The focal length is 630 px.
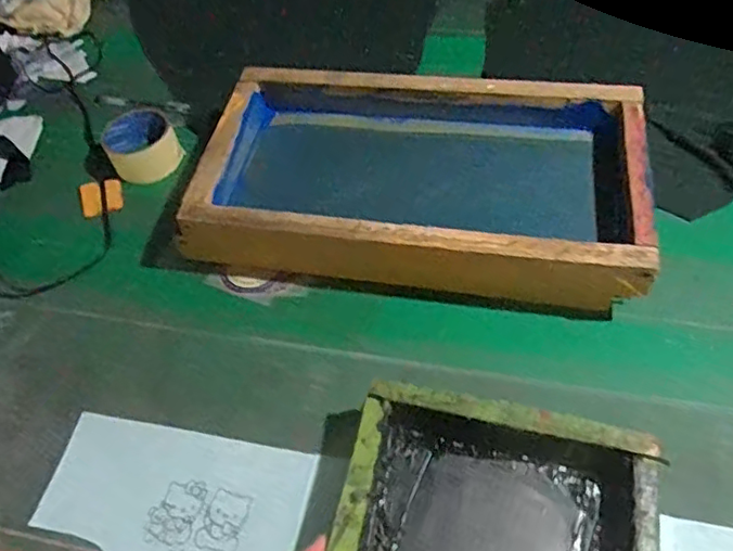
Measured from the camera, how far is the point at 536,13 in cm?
104.2

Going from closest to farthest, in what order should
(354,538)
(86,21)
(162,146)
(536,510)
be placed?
(354,538), (536,510), (162,146), (86,21)

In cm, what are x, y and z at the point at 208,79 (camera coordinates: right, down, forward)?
(-25.1, -31.1, 100.7)

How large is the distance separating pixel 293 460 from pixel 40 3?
938 millimetres

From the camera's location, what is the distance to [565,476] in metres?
0.509

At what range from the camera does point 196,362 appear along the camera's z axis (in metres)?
0.638

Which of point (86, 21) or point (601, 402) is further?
point (86, 21)

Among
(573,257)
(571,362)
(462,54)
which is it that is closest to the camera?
(573,257)

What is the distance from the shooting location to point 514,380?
0.581 meters

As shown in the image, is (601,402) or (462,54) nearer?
(601,402)

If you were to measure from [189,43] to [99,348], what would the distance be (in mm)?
624

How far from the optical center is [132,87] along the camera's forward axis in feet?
3.135

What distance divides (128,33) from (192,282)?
596 millimetres

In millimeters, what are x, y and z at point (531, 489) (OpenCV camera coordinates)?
(132, 171, 507)

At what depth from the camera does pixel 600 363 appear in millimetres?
641

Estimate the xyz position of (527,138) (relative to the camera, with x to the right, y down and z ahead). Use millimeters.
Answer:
(179, -152, 702)

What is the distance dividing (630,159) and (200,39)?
0.762 m

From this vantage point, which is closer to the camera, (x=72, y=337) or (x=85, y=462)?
(x=85, y=462)

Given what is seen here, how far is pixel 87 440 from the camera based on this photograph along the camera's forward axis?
584mm

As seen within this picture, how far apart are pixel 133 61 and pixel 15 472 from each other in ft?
2.224

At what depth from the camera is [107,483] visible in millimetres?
553

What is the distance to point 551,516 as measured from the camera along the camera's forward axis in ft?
1.623

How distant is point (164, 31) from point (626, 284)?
874 mm
